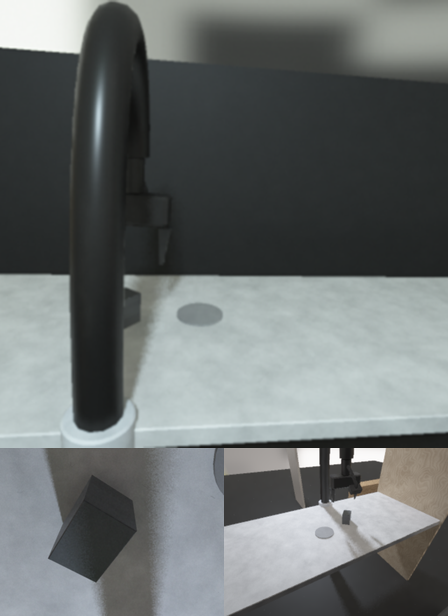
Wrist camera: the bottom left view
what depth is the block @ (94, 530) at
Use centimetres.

17.1 cm

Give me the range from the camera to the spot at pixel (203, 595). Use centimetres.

27.7 cm

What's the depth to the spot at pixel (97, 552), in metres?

0.180 m

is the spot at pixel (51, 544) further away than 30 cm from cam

No

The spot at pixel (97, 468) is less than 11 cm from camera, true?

No

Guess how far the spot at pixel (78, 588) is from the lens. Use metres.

0.276 m

